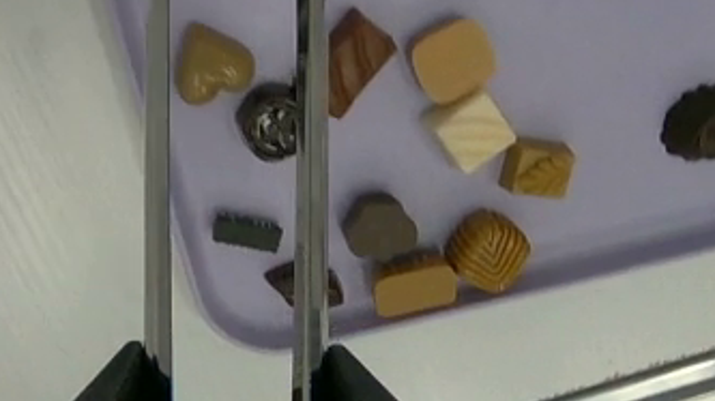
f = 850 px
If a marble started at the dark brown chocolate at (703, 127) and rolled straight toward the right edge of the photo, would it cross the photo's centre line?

no

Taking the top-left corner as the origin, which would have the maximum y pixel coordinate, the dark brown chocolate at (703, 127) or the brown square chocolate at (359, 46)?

the dark brown chocolate

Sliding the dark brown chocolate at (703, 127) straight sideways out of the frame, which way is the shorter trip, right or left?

right

